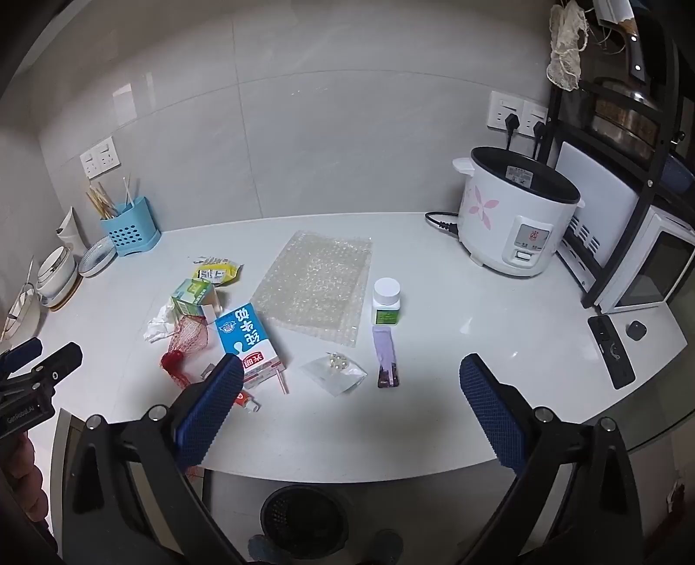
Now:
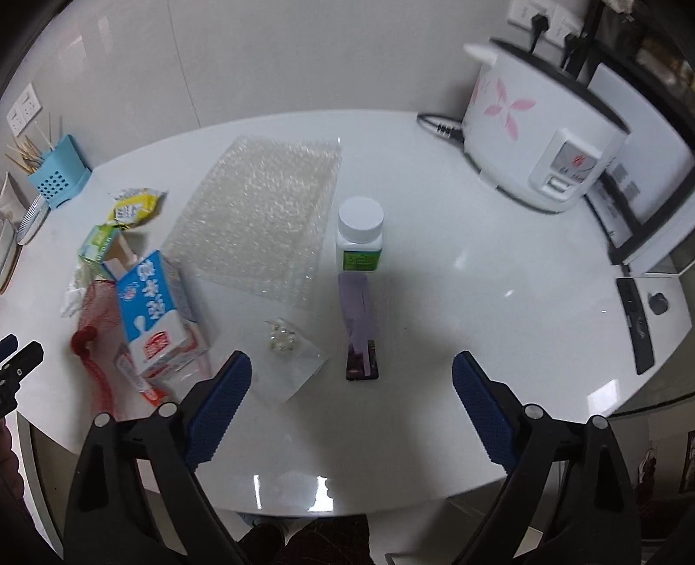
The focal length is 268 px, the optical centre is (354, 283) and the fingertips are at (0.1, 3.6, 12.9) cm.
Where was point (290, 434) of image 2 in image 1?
[342, 421]
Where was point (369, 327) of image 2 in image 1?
[393, 356]
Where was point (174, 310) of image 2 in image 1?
[267, 339]
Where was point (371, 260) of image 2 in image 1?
[393, 316]
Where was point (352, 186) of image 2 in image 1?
[381, 272]
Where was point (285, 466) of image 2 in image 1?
[338, 444]
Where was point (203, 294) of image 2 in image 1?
[279, 335]
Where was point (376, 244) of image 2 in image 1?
[396, 305]
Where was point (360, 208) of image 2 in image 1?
[386, 284]
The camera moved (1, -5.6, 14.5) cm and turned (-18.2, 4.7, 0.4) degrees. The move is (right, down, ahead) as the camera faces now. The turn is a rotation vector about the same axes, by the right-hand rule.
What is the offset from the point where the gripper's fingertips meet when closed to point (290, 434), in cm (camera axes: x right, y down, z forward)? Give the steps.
Same point in image 1: (342, 421)
Lens distortion: significant, but it mostly cancels in the depth
With the camera's turn undone = (342, 421) rotated by (18.2, -4.7, -0.4) degrees = (323, 326)
Parallax in y = 326 - 434 = -108 px
Pixels from centre = 326 - 283 = 43 px
Depth = (focal length * move down - pixels from centre * move ahead) / parallax = (268 * (-5.6) - 43 * 14.5) / (-108) = (-1500.8 - 623.5) / (-108) = -2124.3 / (-108) = 19.7 cm
Right of the camera ≈ -5.3 cm
Down from the camera ≈ 12.8 cm
Offset = (right, down, depth) - fingertips = (-5.3, 12.8, 19.7) - (0.1, 3.6, 12.9) = (-5.4, 9.2, 6.8) cm
Between the fingers? no
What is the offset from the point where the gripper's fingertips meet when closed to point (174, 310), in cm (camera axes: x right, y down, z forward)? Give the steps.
Same point in image 1: (267, 339)
Lens distortion: too large to triangulate
Depth ≈ 18.9 cm
Right of the camera ≈ -15.2 cm
Down from the camera ≈ 2.3 cm
Offset = (right, down, depth) - fingertips = (-15.2, 2.3, 18.9) - (0.1, 3.6, 12.9) = (-15.3, -1.3, 6.0) cm
Between the fingers? no
